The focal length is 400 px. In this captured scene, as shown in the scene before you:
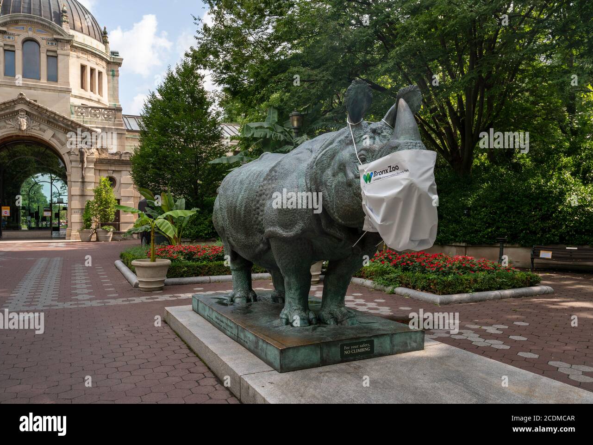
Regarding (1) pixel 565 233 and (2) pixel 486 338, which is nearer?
(2) pixel 486 338

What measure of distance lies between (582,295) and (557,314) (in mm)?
2754

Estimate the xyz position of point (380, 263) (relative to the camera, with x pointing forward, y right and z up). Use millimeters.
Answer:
(11652, 2436, -1184)

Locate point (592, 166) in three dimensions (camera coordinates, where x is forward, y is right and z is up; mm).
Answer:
(14575, 10767, 2022)

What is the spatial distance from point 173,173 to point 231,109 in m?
6.12

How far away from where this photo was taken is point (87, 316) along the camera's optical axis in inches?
285

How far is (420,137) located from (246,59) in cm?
1533

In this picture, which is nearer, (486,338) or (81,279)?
(486,338)

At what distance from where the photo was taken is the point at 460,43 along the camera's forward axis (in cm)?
1423

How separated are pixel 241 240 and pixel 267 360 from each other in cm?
145

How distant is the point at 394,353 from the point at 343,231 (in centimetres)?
129

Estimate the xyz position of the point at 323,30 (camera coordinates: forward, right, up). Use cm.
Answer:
(1361, 93, 651)

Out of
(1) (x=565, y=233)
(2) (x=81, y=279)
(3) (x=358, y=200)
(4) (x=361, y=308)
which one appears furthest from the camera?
(1) (x=565, y=233)

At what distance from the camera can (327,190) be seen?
10.8 feet

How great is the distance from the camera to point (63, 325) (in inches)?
258

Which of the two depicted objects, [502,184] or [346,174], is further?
[502,184]

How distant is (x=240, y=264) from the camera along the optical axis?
203 inches

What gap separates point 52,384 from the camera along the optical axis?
4059 mm

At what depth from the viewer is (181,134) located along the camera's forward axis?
20.8 metres

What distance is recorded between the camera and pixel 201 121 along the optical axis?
68.5 ft

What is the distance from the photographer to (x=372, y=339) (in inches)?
144

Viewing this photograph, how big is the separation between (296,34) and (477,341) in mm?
12487

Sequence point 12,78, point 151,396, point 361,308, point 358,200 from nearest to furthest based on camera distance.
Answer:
point 358,200
point 151,396
point 361,308
point 12,78
